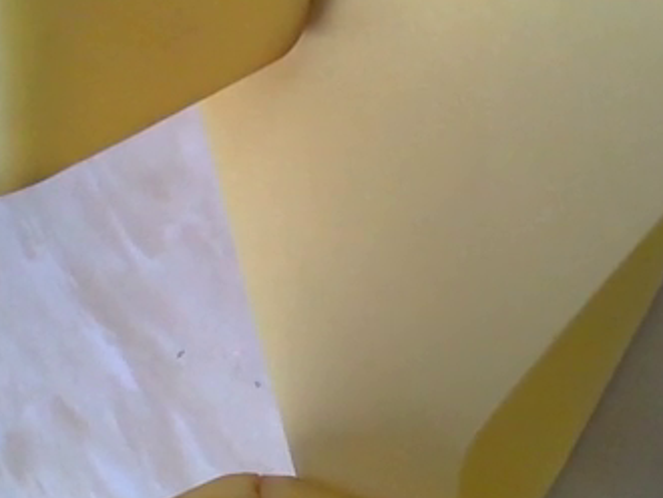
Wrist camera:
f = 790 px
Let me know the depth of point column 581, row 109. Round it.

7 cm

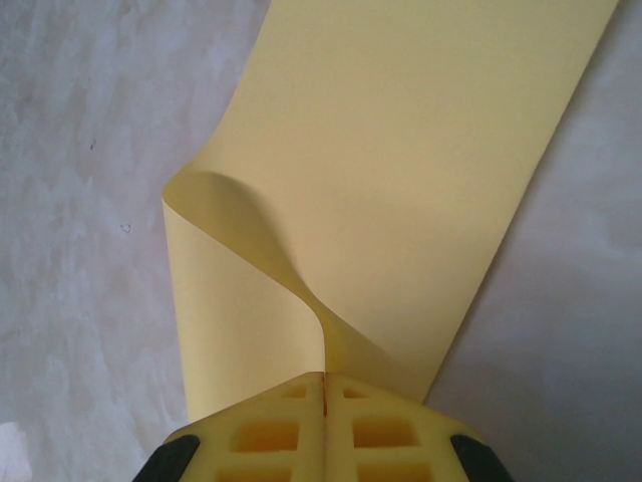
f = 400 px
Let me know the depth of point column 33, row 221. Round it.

22 cm

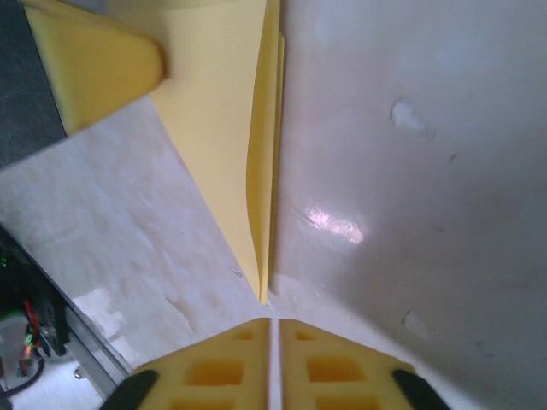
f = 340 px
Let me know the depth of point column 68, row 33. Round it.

9 cm

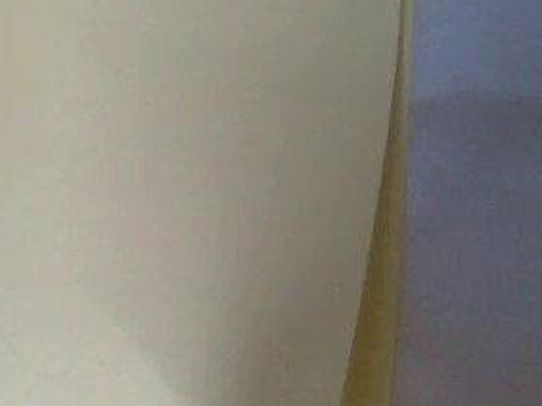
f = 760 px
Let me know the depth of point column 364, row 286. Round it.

9 cm

